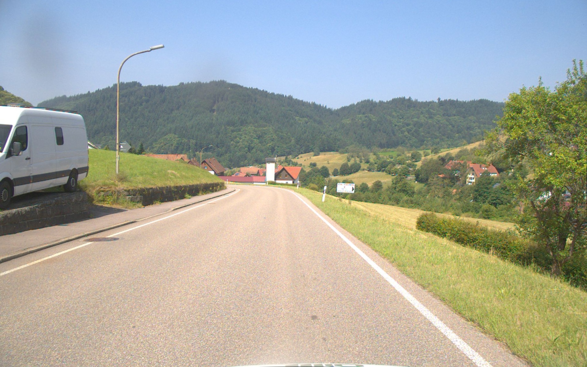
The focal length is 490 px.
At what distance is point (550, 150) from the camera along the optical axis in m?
17.1

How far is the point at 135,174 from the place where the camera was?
28.7 m

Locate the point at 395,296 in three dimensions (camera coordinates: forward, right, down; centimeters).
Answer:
(654, 129, 147)

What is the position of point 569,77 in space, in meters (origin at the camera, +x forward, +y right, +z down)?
(19.64, 10.79, -3.90)

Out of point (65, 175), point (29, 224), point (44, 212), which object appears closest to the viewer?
point (29, 224)

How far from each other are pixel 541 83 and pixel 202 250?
16065 millimetres

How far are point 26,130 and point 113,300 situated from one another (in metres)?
9.50

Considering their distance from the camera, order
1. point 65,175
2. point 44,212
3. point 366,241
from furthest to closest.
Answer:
1. point 65,175
2. point 44,212
3. point 366,241

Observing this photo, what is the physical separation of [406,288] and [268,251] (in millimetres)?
4092

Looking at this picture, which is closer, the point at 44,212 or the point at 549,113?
the point at 44,212

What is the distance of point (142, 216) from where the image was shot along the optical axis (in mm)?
19483

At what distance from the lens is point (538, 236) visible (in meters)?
18.9

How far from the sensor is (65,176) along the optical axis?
16.2 metres

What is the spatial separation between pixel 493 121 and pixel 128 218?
14423 mm

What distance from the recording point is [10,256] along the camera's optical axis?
9328mm

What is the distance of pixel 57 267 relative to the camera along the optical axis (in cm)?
856

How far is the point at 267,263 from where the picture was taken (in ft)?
29.2

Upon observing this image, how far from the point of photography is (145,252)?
10.3 m

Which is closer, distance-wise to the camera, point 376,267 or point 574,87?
point 376,267

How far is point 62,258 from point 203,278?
370 cm

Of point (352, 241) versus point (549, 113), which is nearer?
point (352, 241)

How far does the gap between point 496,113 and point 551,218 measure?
14.1ft

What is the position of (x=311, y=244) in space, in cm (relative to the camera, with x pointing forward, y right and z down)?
(1150, 30, 141)
